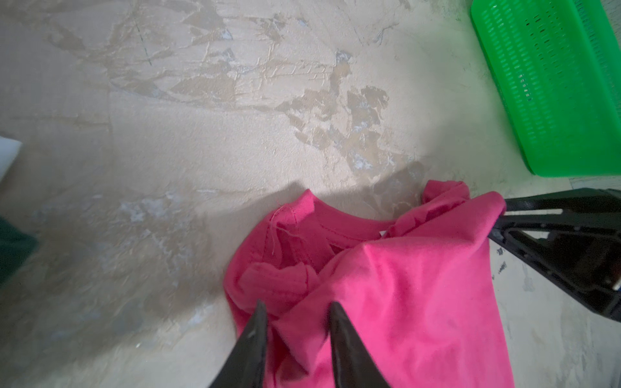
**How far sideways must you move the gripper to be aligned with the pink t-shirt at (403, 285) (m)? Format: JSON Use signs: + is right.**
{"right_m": 0.069}

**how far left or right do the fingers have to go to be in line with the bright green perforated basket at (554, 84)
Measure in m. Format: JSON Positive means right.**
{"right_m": 0.356}

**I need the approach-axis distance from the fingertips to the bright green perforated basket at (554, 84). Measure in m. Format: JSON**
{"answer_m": 0.261}

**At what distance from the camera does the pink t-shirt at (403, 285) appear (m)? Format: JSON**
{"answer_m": 0.141}

